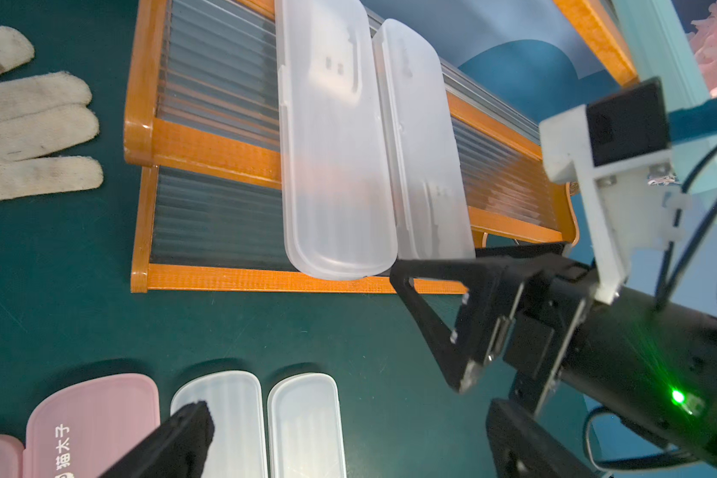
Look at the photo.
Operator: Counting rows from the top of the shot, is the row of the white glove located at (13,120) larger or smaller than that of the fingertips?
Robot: Smaller
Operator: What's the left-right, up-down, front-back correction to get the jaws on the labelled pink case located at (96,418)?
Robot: 0.182 meters to the left; 0.109 meters down; 0.069 meters forward
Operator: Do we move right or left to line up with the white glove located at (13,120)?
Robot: Left
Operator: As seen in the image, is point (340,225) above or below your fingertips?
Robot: Above
